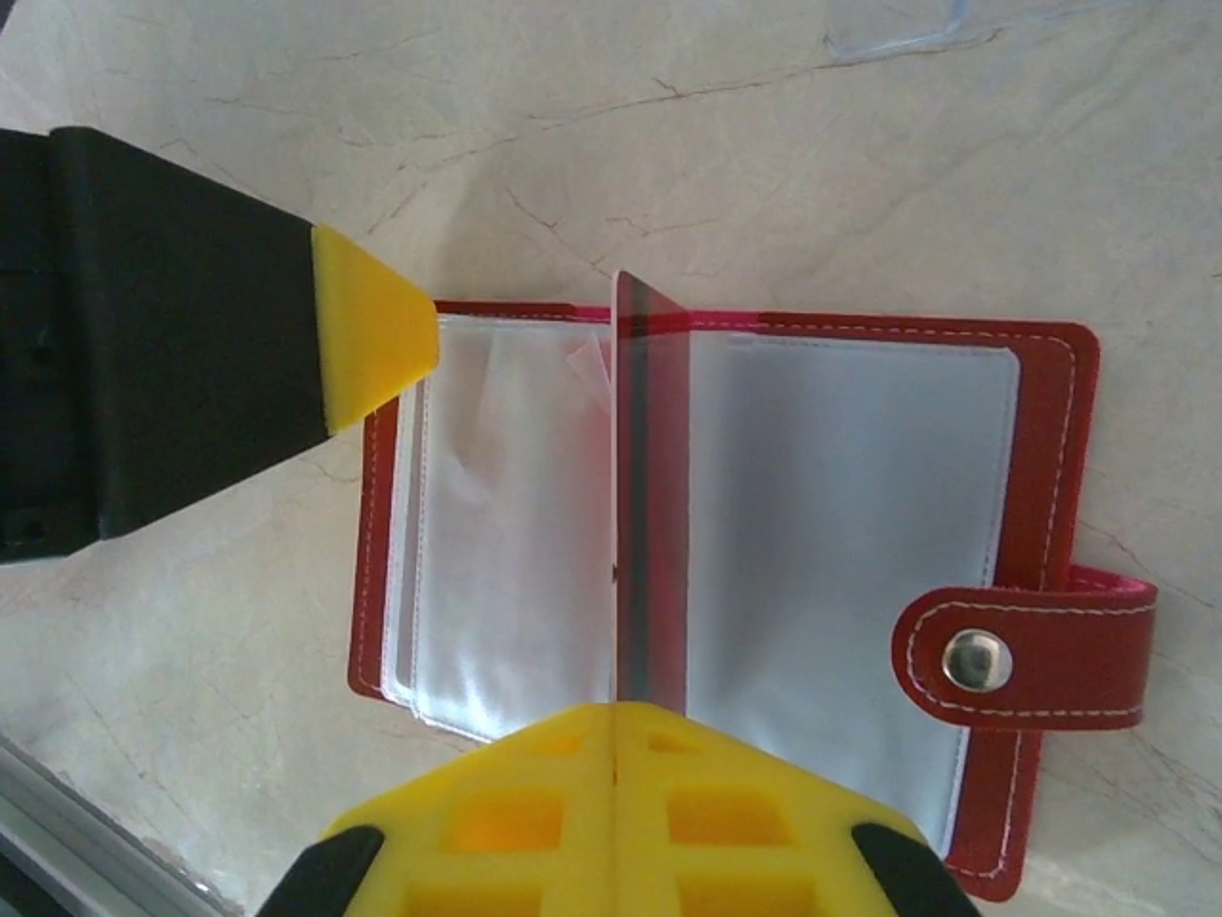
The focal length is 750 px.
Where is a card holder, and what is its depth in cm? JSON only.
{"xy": [875, 472], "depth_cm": 14.2}
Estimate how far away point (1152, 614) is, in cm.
11.6
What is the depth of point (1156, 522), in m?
0.126
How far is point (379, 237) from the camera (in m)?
0.200
